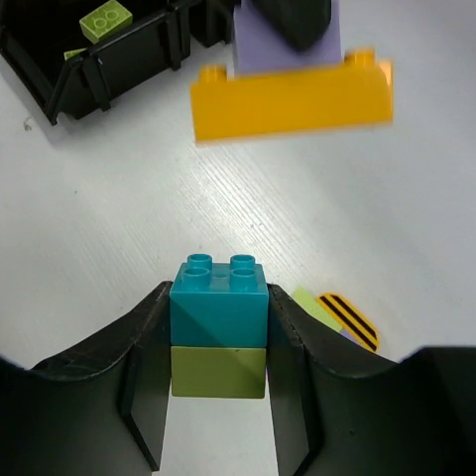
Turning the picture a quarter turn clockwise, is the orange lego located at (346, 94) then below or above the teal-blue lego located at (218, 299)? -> below
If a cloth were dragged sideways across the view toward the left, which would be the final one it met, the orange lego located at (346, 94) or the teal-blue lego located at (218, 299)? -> the teal-blue lego
